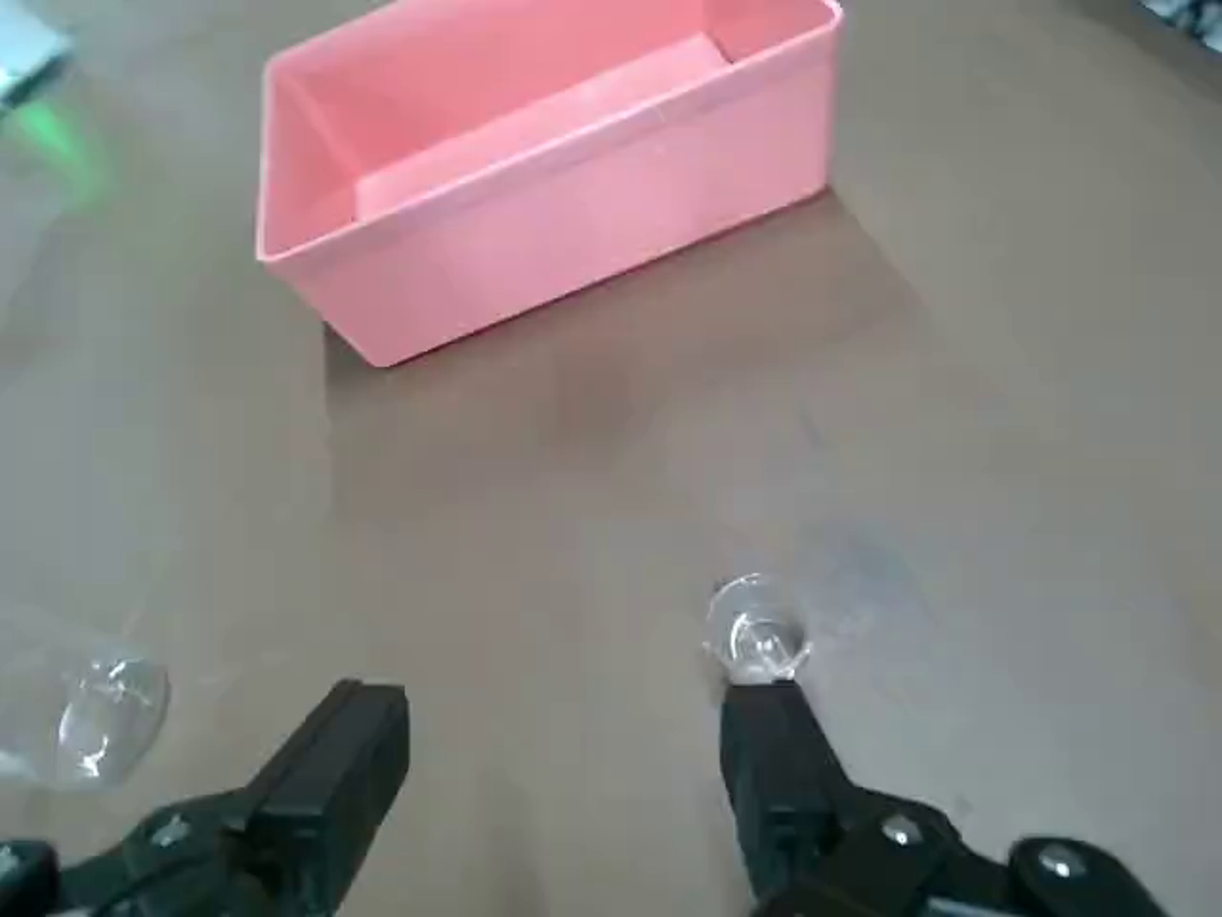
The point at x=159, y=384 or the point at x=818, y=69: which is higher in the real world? the point at x=818, y=69
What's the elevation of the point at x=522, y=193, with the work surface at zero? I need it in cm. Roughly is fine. approximately 8 cm
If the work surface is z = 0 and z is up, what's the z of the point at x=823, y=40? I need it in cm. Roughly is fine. approximately 10 cm
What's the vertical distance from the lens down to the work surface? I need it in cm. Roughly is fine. approximately 30 cm
